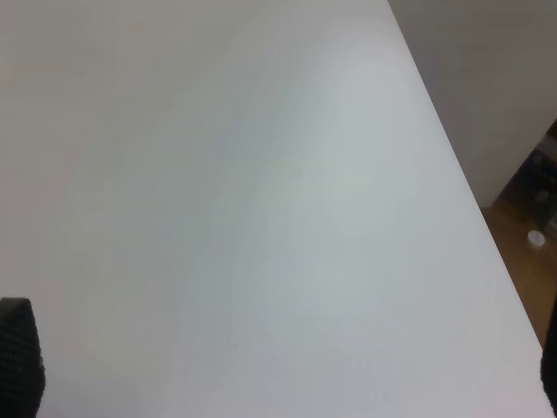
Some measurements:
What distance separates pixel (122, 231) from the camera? ~34 centimeters
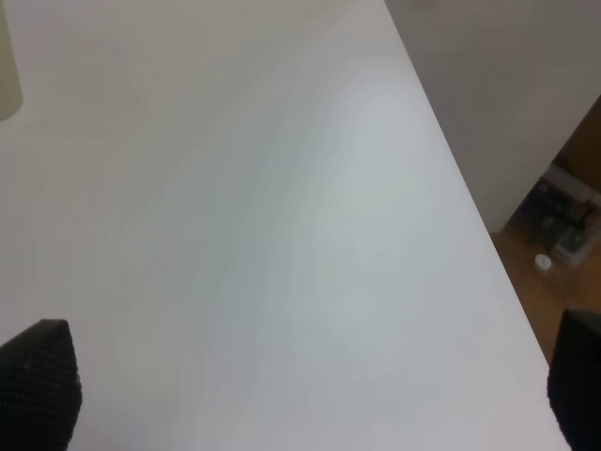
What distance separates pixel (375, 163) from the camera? ~40 centimeters
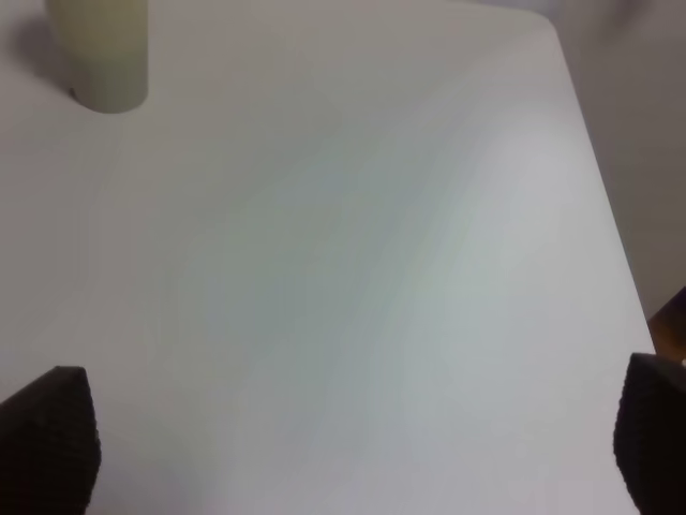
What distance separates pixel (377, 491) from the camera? ~28 centimeters
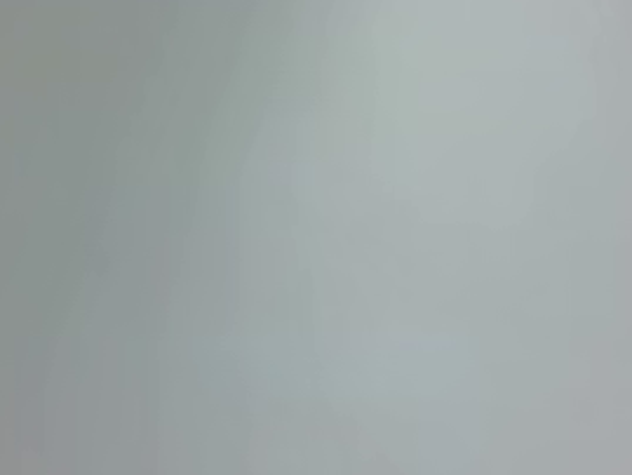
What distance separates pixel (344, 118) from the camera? ~37 centimeters
